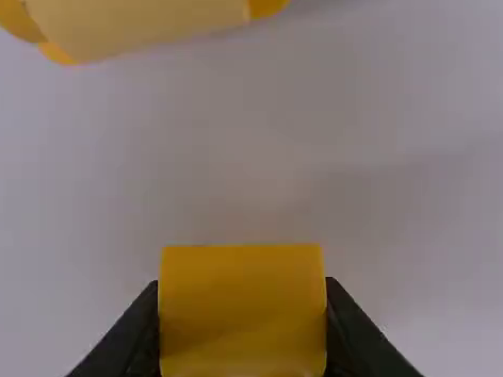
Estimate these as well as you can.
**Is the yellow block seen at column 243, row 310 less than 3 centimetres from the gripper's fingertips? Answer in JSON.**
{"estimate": true}

